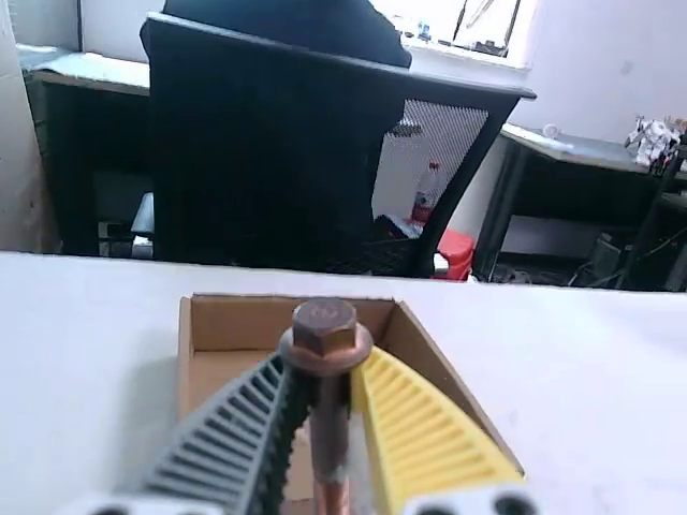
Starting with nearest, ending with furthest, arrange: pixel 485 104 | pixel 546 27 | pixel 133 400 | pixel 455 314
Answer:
pixel 133 400 → pixel 455 314 → pixel 485 104 → pixel 546 27

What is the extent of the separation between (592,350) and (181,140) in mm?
518

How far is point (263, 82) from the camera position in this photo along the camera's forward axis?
598mm

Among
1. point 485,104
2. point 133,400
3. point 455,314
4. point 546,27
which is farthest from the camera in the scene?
point 546,27

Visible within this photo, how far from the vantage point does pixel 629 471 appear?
0.308 m

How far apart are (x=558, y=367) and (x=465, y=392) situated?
17.3 cm

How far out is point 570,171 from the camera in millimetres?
2103

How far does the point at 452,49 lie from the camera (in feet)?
7.138

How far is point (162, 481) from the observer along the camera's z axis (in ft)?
0.268

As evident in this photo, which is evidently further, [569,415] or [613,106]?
[613,106]

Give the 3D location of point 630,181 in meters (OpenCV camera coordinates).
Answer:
(1.266, -0.346, 2.158)

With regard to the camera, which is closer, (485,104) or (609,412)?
(609,412)

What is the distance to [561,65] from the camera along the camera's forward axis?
220.5cm

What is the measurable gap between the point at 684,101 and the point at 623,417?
8.345 ft

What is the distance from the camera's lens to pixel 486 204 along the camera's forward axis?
2.237m

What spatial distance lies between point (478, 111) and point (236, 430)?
0.674 metres

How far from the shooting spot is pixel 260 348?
349mm

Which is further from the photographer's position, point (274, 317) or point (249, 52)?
point (249, 52)

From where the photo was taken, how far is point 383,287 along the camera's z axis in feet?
1.656

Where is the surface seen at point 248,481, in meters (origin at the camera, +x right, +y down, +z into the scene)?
(-0.016, 0.037, 0.081)

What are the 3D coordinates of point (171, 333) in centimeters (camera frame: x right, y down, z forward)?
(-13.3, 5.6, 37.1)

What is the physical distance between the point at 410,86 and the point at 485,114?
0.128 metres

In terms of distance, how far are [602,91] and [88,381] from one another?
2527 millimetres
